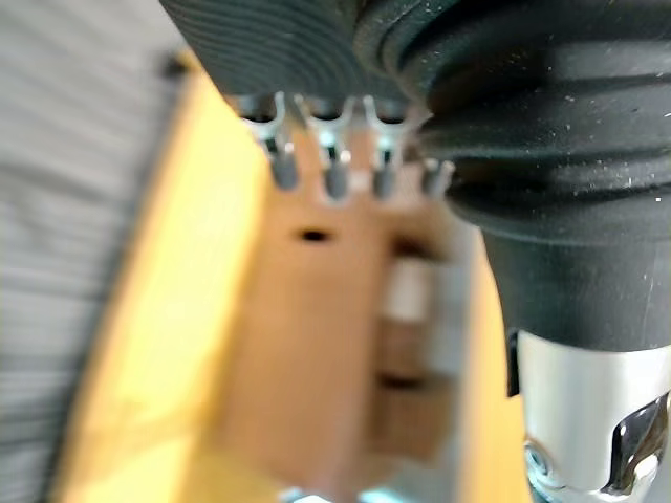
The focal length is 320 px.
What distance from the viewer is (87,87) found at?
0.529 meters

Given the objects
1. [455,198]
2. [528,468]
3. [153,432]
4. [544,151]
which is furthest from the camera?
[153,432]

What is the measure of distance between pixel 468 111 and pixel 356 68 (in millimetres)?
45

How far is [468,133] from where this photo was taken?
0.062 m

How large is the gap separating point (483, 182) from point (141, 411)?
0.539 metres

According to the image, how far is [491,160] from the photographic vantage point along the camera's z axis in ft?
0.208

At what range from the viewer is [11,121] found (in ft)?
1.485

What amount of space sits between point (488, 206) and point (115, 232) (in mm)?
687

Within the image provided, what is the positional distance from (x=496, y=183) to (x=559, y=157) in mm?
12

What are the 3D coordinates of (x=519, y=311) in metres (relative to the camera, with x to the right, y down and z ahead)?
(0.042, 0.012, 0.079)

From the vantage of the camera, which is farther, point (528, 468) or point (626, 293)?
point (528, 468)

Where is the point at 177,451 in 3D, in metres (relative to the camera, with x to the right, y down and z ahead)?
(-0.262, 0.293, 0.492)

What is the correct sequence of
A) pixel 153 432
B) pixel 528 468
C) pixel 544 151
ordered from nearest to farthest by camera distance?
pixel 544 151 < pixel 528 468 < pixel 153 432

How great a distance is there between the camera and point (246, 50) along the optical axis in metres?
0.083

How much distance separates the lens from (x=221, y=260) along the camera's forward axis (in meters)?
0.534

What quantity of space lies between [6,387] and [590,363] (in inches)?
28.21

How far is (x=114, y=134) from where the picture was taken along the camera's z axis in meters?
0.569

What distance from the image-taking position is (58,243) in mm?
514

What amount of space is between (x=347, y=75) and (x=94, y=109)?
2.134 ft

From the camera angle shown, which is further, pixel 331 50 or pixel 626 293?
pixel 331 50

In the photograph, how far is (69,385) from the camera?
1.778ft

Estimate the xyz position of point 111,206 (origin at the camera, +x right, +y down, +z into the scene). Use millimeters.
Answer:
(-424, -97, 574)

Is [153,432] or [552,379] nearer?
[552,379]
